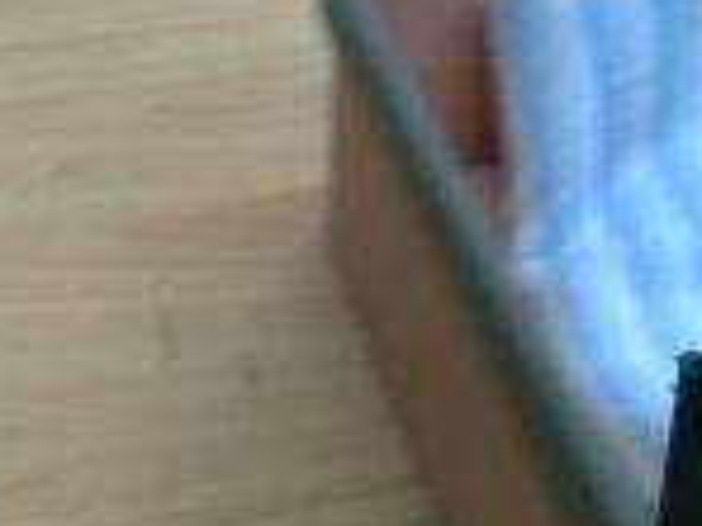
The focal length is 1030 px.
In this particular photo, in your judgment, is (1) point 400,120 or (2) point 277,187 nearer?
(1) point 400,120

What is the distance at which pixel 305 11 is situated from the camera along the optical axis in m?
0.400

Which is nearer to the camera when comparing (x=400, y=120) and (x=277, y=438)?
(x=400, y=120)

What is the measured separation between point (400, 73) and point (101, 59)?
0.593 ft

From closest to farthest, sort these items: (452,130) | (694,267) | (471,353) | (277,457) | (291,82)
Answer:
(471,353)
(277,457)
(694,267)
(452,130)
(291,82)

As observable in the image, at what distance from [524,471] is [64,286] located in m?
0.152

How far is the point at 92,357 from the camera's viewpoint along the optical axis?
270 millimetres

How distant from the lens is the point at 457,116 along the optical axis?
12.66 inches

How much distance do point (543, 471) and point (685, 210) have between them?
14.1 centimetres

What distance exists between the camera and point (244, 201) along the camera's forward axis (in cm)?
32.1

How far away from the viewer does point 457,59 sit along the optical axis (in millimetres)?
311

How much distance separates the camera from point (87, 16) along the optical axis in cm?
38.4

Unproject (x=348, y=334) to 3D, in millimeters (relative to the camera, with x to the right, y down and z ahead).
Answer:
(-2, 20, 287)

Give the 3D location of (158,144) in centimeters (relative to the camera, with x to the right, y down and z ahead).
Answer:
(-6.4, -3.9, 33.7)

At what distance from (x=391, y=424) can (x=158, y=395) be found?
61mm

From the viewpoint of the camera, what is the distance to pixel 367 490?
0.252 m

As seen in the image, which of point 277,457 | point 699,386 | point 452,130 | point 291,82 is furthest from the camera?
point 291,82

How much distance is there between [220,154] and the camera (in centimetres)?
33.6

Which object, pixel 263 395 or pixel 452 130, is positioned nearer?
pixel 263 395

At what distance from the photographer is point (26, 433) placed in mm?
250

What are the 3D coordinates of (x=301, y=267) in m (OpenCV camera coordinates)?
(-0.015, 0.002, 0.303)

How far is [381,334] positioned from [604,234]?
0.064 m

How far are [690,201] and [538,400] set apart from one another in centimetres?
13.9
